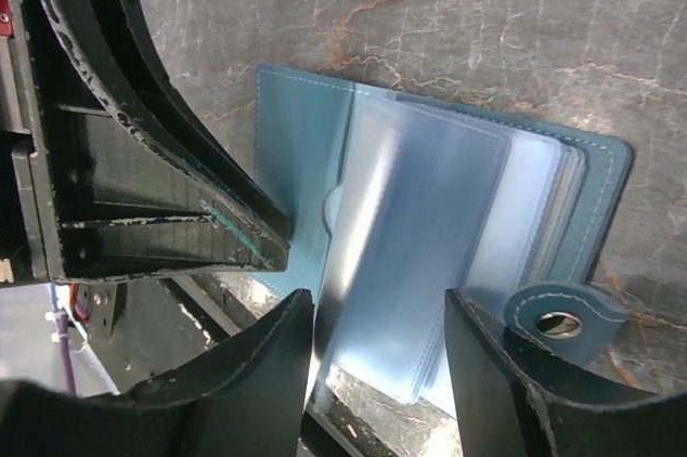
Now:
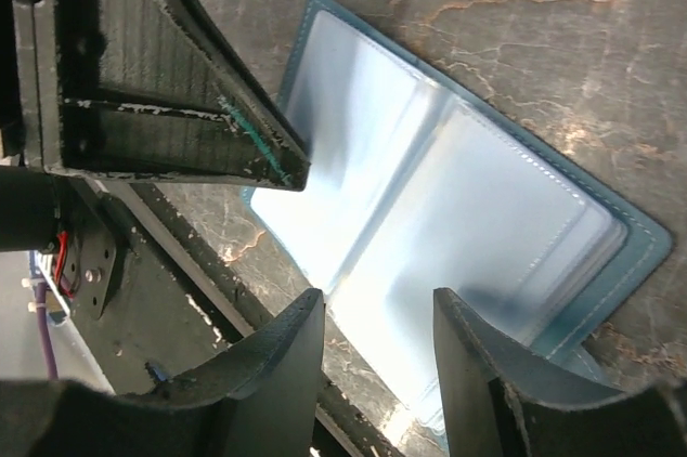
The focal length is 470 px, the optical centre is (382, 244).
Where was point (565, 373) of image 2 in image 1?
on the gripper
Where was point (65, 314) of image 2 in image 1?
[84, 340]
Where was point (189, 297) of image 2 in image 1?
[181, 306]
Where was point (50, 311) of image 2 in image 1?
[72, 340]
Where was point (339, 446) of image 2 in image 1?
[320, 428]
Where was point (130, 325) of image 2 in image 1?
[136, 340]
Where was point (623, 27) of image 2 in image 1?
[492, 3]
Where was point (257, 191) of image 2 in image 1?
hidden
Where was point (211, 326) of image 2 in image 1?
[202, 330]
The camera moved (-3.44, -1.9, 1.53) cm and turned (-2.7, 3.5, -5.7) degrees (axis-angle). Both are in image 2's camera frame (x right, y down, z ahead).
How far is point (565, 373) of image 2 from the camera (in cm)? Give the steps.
Match in image 1: it moves with the camera, so can't triangulate
Depth ≈ 8.2 cm
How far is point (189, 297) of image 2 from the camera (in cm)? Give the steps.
Match in image 1: (181, 306)
Lens distortion: small
Corrected for the turn = (181, 306) rotated by (2.7, -3.5, 5.7) degrees = (143, 263)
Parallax in x = 143 - 189 = -46 px
Pixels from centre = 143 - 382 = -239 px
Depth = (focal length × move right - pixels from centre × move ahead) / parallax = (470 × (-3.44) - (-239) × 1.53) / (-46) = (-1616.8 - (-365.67)) / (-46) = -1251.13 / (-46) = 27.2 cm
